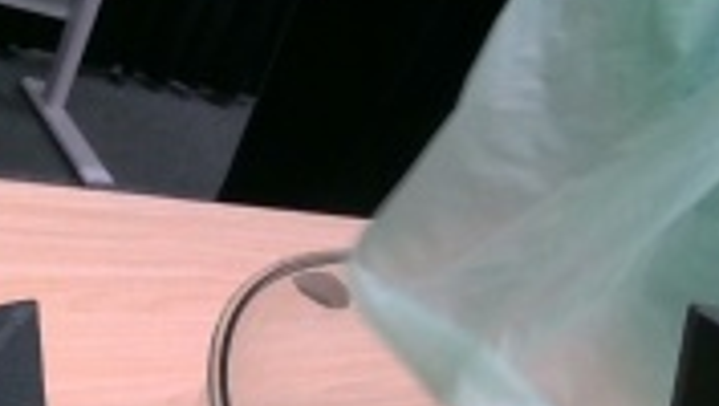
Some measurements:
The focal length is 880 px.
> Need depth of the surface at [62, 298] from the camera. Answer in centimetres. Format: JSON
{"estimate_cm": 41.6}
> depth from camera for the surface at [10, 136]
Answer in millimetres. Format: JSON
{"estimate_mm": 2042}
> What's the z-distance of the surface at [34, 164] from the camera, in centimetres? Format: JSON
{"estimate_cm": 197.5}
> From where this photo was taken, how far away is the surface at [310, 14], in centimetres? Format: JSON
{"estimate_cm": 164.2}
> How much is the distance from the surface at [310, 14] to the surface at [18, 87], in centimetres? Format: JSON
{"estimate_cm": 103.9}
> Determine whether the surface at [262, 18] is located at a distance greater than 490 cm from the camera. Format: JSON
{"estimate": false}
